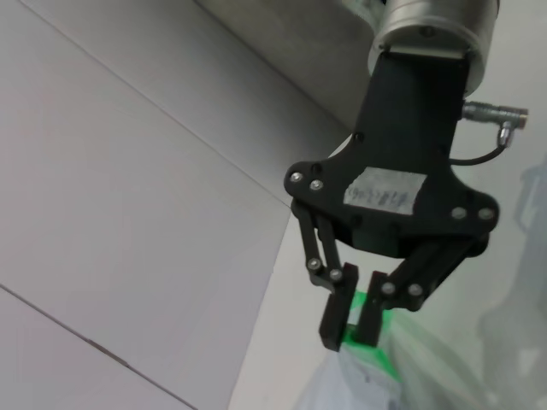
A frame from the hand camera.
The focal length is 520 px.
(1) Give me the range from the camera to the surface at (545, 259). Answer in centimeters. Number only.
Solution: 31.0
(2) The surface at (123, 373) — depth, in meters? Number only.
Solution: 0.536
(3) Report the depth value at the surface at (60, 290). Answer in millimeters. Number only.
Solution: 544
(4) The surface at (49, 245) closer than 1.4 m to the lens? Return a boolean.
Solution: True
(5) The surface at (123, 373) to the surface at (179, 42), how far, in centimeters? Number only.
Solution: 61.8
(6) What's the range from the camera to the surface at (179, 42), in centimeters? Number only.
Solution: 94.0
